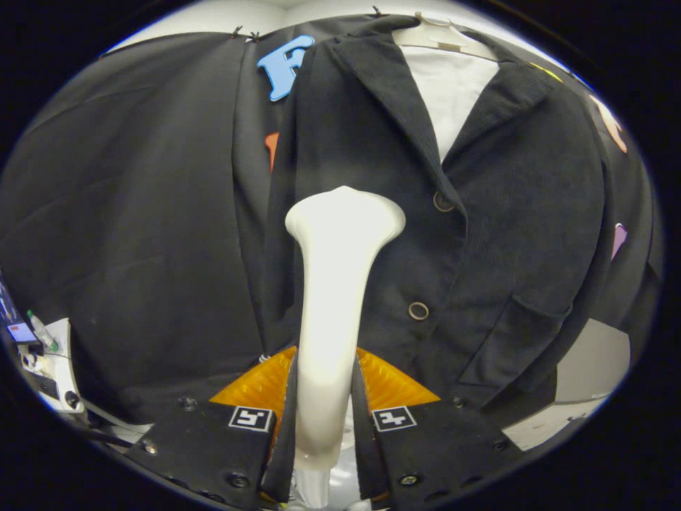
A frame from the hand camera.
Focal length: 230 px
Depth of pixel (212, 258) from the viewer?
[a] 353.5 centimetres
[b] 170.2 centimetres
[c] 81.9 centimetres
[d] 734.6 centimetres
[c]
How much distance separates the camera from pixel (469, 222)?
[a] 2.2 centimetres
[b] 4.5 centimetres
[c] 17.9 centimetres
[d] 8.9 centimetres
[c]
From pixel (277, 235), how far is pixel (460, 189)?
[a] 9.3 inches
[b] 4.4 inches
[a]
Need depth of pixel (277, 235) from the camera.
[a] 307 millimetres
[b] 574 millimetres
[a]
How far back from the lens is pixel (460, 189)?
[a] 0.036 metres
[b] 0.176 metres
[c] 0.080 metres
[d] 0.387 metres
[b]
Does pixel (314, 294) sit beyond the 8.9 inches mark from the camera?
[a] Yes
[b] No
[b]
